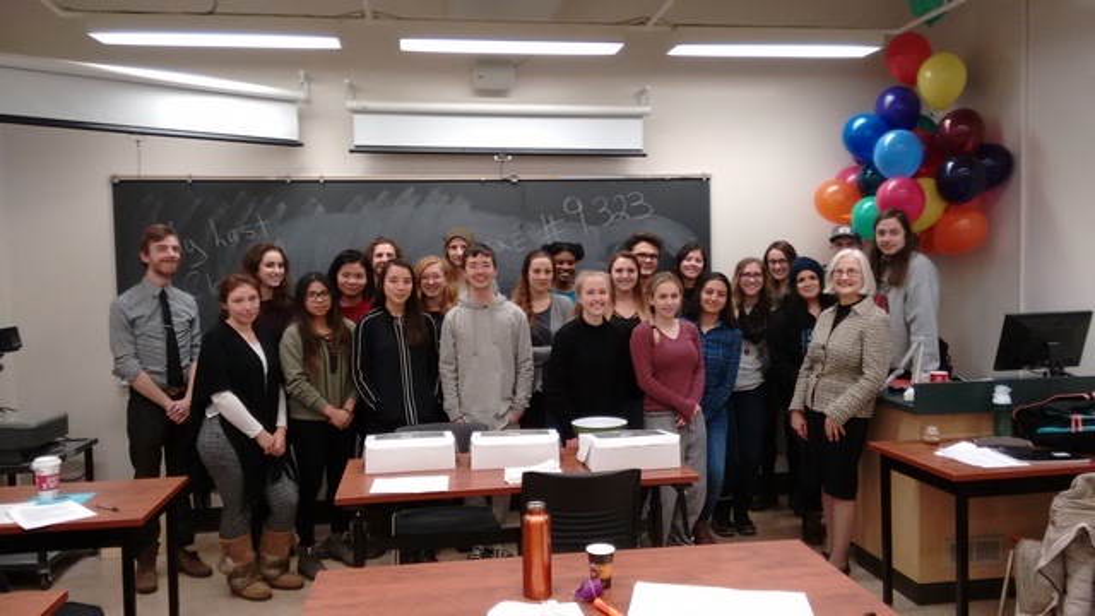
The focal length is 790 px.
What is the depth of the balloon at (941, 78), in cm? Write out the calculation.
Opposite edges: (941, 52), (941, 110)
Actual size ≈ 32.6 cm
Size in the image = 110 − 52 = 58 px
Depth = focal length × actual size ÷ size in the image = 790 × 32.6 ÷ 58 = 444.0 cm
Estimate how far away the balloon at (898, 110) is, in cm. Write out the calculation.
Opposite edges: (874, 107), (921, 107)
Actual size ≈ 27.3 cm
Size in the image = 921 − 874 = 47 px
Depth = focal length × actual size ÷ size in the image = 790 × 27.3 ÷ 47 = 458.9 cm
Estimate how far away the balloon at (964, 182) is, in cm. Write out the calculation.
Opposite edges: (935, 179), (986, 179)
Actual size ≈ 28.0 cm
Size in the image = 986 − 935 = 51 px
Depth = focal length × actual size ÷ size in the image = 790 × 28.0 ÷ 51 = 433.7 cm
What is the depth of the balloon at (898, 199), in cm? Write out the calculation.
Opposite edges: (875, 199), (926, 200)
Actual size ≈ 27.3 cm
Size in the image = √((926 − 875)² + (200 − 199)²) = 51 px
Depth = focal length × actual size ÷ size in the image = 790 × 27.3 ÷ 51 = 422.9 cm
